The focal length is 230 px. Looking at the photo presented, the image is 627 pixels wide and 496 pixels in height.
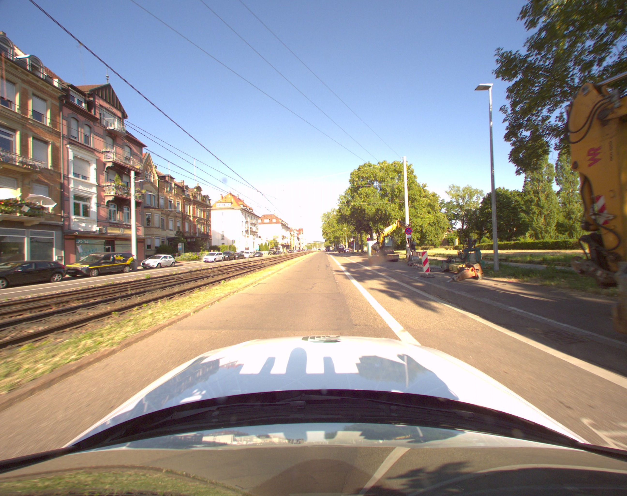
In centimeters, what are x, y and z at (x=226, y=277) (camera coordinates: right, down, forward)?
(-544, 180, 1401)

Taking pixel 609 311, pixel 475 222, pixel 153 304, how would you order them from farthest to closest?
pixel 475 222 > pixel 153 304 > pixel 609 311

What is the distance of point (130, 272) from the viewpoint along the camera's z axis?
22.4 m

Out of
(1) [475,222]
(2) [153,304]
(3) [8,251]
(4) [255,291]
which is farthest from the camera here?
(1) [475,222]

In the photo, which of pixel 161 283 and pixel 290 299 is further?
pixel 161 283

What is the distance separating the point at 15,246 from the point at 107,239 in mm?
5825

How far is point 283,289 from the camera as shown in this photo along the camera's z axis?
9.02m

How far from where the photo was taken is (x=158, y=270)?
2345cm

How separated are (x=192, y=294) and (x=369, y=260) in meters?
21.3

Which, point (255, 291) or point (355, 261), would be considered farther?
point (355, 261)

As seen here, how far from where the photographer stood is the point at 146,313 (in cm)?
558

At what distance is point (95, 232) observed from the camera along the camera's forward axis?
2292 cm

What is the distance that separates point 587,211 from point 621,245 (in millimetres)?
902

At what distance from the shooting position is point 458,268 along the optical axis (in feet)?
36.0

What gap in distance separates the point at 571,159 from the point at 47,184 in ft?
103

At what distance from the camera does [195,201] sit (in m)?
51.3

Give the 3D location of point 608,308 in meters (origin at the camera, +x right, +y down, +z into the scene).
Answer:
(4.21, 0.89, 3.40)

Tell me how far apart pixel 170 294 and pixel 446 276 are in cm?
1146

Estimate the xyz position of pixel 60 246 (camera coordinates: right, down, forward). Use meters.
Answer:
(-22.01, 0.02, 20.04)

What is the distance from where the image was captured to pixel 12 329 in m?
4.92

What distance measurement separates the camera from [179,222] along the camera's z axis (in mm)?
46623

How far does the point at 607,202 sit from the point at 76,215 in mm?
35522

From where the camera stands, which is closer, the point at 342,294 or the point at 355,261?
the point at 342,294
